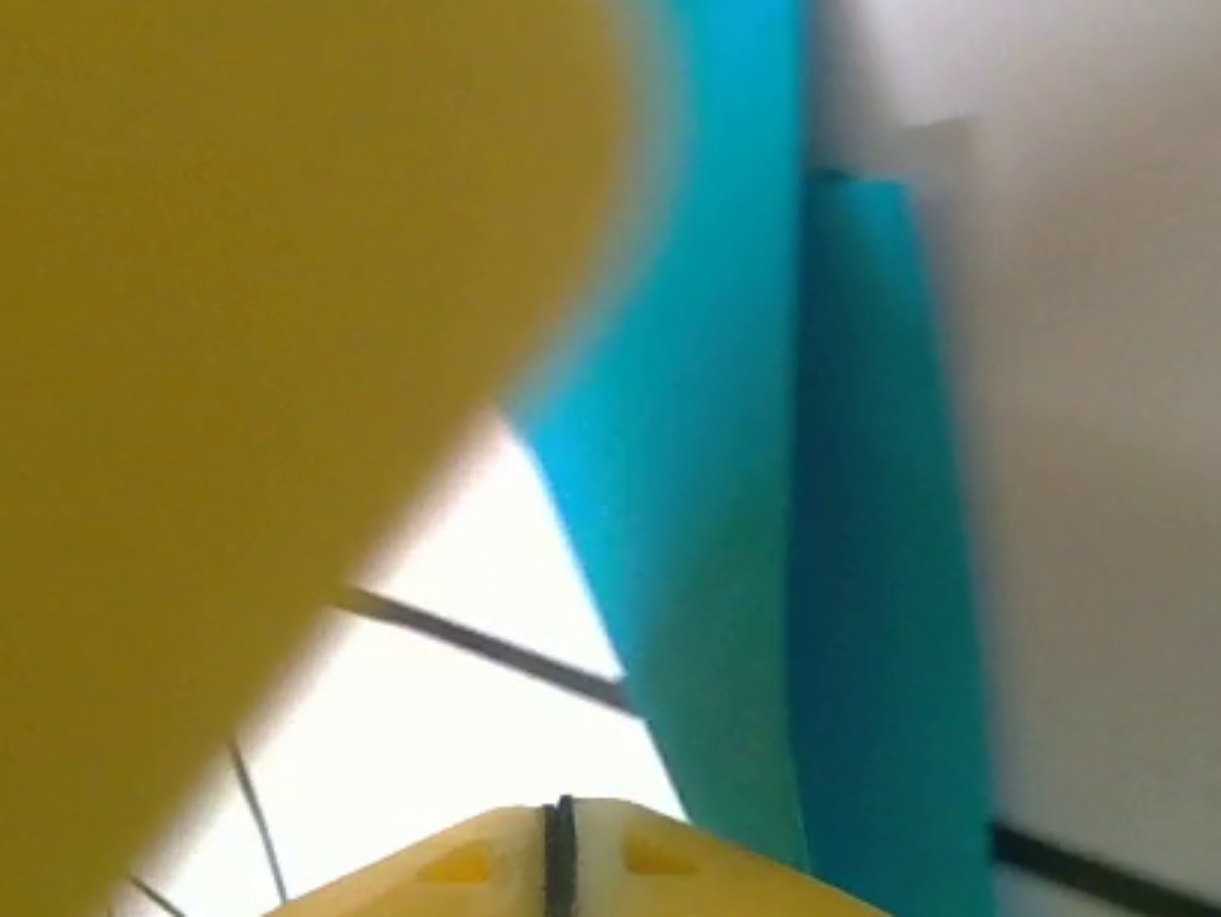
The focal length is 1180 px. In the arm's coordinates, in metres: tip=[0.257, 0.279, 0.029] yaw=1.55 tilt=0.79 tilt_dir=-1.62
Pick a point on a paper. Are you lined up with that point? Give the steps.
Paper: at (778, 486)
Where the gripper would land if lowered straight down: (694, 766)
Gap right in the image ≈ 0.006 m
Gap up in the image ≈ 0.030 m
Image right, in the arm's axes = (cos(yaw), sin(yaw)) = (cos(1.55), sin(1.55)) = (0.021, 1.000)
Image up, in the arm's axes = (-sin(yaw), cos(yaw)) = (-1.000, 0.021)
Move = gap right × image right + gap up × image up = 0.006 × (0.021, 1.000) + 0.030 × (-1.000, 0.021) = (-0.030, 0.007) m
Goal = tip + move = (0.257, 0.279) + (-0.030, 0.007) = (0.227, 0.286) m
Length of the move = √((-0.030)² + 0.007²) = 0.031 m
Lined up (within 0.02 m)? 0.031 ≥ 0.02, so no
